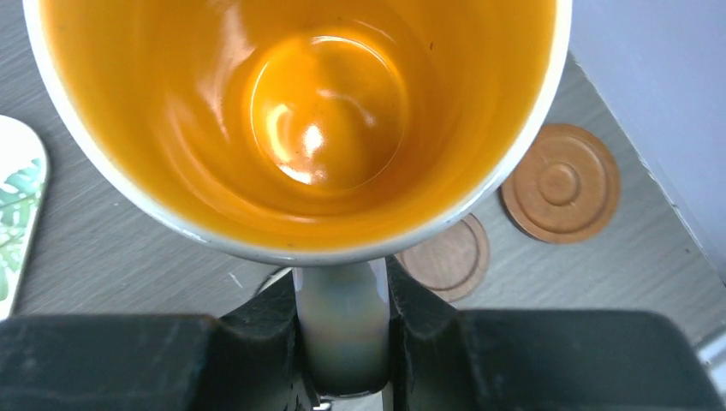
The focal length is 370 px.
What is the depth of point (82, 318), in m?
0.034
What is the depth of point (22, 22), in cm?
33.5
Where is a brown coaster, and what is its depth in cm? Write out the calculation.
Position in the image: (561, 188)
Edge pixels: (533, 236), (599, 139)
Apparent size = √((599 − 533)² + (236 − 139)²) = 117 px
Real size ≈ 10.9 cm
Depth = focal length × real size ÷ apparent size = 370 × 10.9 ÷ 117 = 34.5 cm
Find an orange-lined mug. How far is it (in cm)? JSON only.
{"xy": [308, 126], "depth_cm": 14.9}
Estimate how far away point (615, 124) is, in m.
0.348
